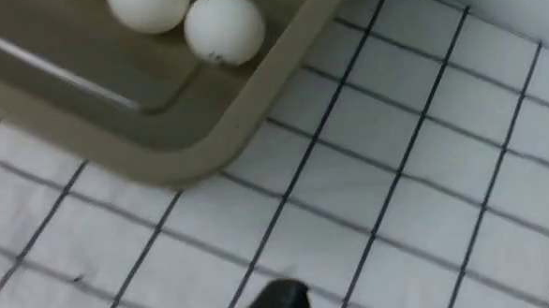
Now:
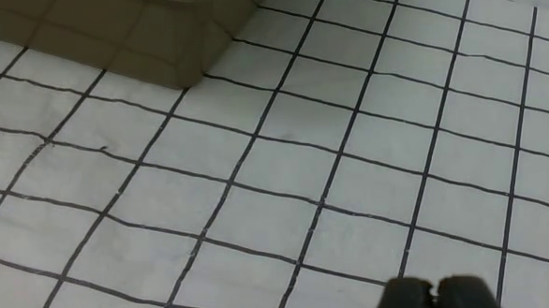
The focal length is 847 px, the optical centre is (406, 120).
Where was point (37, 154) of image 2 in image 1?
[6, 282]
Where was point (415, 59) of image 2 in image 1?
[454, 157]
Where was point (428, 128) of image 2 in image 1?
[453, 269]
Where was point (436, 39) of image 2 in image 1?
[484, 126]
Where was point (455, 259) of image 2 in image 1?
out of view
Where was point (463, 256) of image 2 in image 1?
out of view
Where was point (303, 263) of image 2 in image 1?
out of view
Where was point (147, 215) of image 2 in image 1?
out of view
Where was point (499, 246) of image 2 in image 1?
out of view
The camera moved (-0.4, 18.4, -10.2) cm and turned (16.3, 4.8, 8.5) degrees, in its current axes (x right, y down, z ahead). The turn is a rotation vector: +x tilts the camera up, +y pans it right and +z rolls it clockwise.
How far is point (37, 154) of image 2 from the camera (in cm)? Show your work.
Same point in image 1: (6, 282)
Lens distortion: small
Without the rotation = (6, 282) rotated by (-16.3, -4.8, -8.5) degrees = (-86, 645)
Disparity in y = 645 - 154 = 491 px
Pixels from centre = 645 - 120 = 525 px
Depth = (focal length · move down - pixels from centre · move ahead) / disparity = (847 · 18.4 - 525 · (-10.2)) / 491 = (15584.8 - (-5355)) / 491 = 20939.8 / 491 = 42.6 cm
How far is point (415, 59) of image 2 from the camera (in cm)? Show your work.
Same point in image 1: (454, 157)
Lens distortion: small
Without the rotation = (454, 157) rotated by (-16.3, -4.8, -8.5) degrees = (407, 405)
Disparity in y = 405 - 59 = 346 px
Pixels from centre = 405 - 120 = 285 px
Depth = (focal length · move down - pixels from centre · move ahead) / disparity = (847 · 18.4 - 285 · (-10.2)) / 346 = (15584.8 - (-2907)) / 346 = 18491.8 / 346 = 53.4 cm
